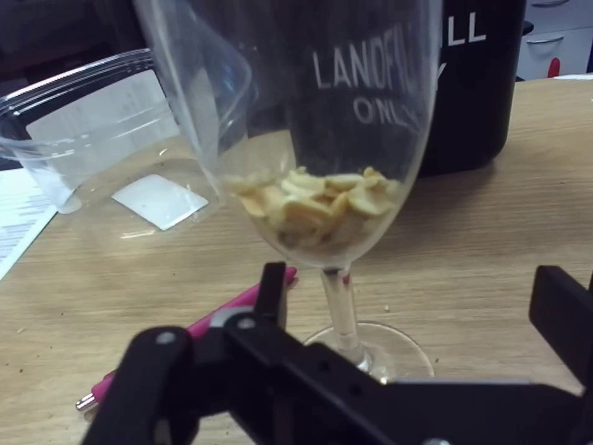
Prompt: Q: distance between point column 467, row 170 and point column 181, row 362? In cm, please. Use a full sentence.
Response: The actual distance between point column 467, row 170 and point column 181, row 362 is close to 32.7 centimeters.

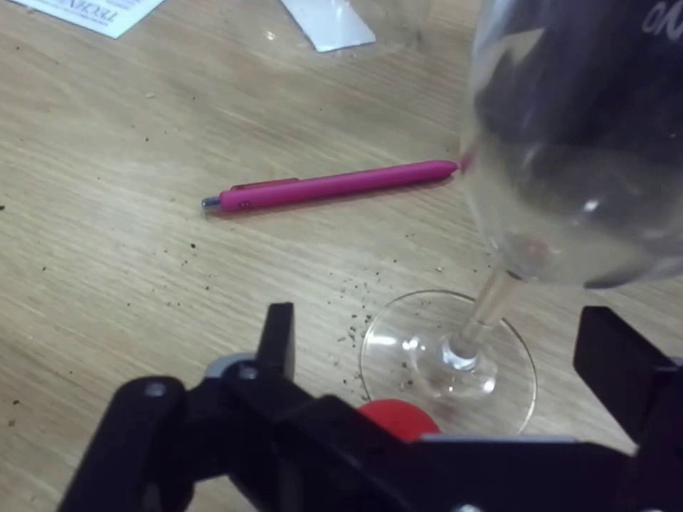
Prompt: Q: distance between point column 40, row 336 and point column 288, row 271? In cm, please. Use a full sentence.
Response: The actual distance between point column 40, row 336 and point column 288, row 271 is close to 11.5 centimeters.

